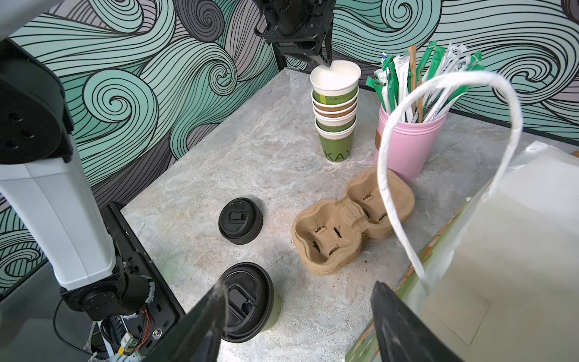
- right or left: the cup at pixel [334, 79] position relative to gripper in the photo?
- right
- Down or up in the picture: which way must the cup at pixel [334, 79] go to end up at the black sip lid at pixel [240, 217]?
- down
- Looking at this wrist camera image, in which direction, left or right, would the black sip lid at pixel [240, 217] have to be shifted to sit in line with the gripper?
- right
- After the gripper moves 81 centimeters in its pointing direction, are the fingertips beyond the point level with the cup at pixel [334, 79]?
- yes
